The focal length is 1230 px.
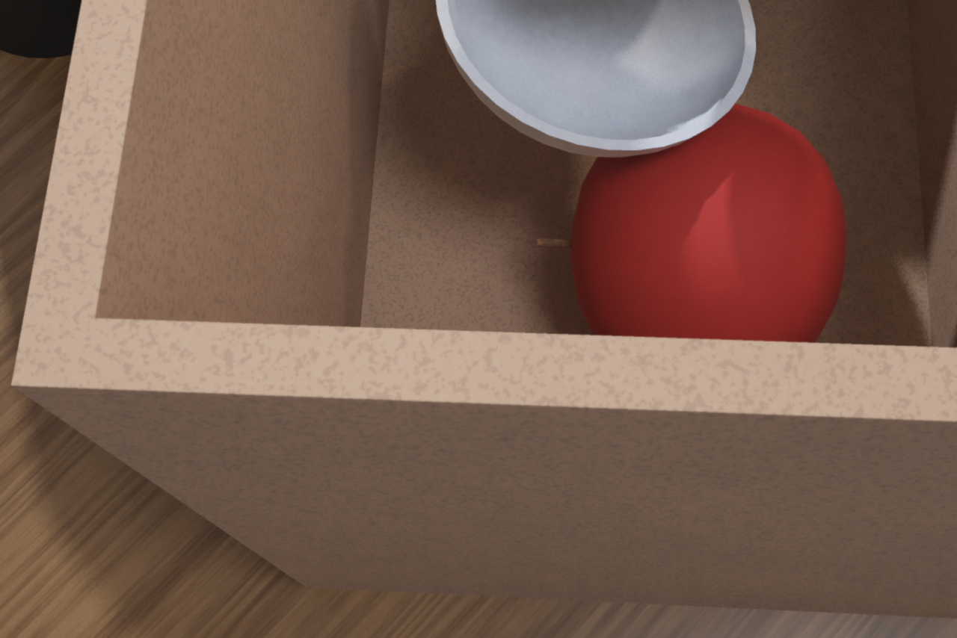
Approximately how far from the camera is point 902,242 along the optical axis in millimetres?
397

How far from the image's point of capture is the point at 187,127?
0.679 ft

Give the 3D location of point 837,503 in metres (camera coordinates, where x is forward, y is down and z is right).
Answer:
(0.212, 0.032, 0.062)

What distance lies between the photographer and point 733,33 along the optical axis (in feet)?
1.094

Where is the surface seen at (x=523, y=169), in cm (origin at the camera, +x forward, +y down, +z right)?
(41.3, -5.0, 1.5)

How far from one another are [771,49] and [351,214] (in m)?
0.159

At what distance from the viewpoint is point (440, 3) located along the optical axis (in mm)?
314

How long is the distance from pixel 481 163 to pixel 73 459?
0.163 m

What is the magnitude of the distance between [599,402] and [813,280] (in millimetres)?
178

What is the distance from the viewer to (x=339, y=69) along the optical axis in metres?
0.345

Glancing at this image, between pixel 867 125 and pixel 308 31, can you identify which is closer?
pixel 308 31

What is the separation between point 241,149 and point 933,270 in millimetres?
238

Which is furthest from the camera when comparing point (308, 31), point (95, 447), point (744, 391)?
point (95, 447)

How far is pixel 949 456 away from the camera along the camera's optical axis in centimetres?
17.6

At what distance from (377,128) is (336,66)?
80 mm

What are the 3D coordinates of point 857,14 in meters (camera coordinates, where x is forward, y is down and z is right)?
(0.426, -0.105, 0.131)

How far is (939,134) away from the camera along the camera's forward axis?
1.263ft

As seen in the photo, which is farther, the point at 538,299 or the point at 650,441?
the point at 538,299

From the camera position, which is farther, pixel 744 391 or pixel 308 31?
pixel 308 31

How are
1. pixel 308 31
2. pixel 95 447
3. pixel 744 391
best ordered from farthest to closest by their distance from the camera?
pixel 95 447, pixel 308 31, pixel 744 391

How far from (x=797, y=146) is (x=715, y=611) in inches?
5.44

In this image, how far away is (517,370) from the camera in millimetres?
163

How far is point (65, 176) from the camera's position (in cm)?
17.6
